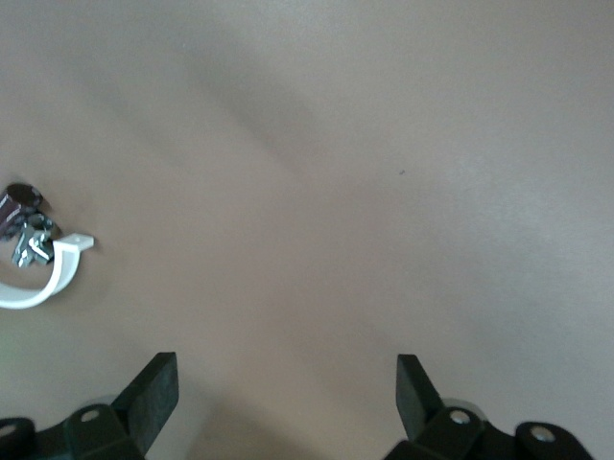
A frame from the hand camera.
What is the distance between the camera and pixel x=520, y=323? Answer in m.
0.338 m
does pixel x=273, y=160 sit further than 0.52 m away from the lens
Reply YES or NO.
NO
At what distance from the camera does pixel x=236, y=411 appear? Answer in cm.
42.7 cm
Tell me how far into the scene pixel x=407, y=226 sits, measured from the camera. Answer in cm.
32.2 cm
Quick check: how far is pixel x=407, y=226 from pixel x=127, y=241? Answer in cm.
27.1 cm
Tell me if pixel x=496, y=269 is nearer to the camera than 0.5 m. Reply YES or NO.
YES
